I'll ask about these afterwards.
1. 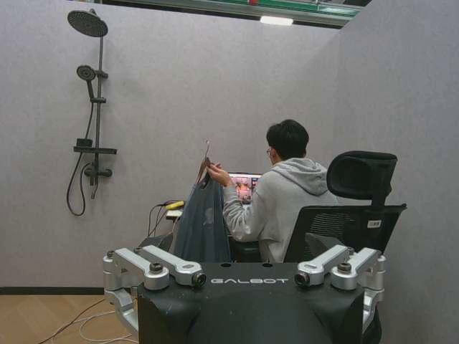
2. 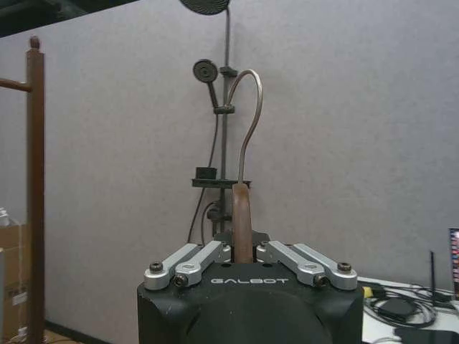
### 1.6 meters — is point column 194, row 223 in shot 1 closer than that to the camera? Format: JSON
{"answer": true}

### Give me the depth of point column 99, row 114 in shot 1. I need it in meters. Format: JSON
{"answer_m": 1.84}

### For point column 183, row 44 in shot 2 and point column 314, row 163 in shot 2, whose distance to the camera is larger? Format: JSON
{"answer": "point column 183, row 44 in shot 2"}

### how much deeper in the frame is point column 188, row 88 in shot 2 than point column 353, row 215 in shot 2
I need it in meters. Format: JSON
{"answer_m": 0.33}

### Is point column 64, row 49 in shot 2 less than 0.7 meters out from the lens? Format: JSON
{"answer": false}

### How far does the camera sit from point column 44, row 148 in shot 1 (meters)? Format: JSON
{"answer_m": 1.84}

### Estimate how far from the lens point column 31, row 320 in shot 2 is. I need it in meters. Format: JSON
{"answer_m": 0.72}

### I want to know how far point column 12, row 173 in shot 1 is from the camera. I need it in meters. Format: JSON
{"answer_m": 1.82}

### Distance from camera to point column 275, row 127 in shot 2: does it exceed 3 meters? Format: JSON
{"answer": false}

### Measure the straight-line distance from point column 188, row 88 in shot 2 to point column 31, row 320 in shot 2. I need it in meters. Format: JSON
{"answer_m": 1.20}

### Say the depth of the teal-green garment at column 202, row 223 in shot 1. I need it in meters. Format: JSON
{"answer_m": 1.18}

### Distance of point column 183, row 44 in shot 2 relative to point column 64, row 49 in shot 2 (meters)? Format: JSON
{"answer_m": 1.04}

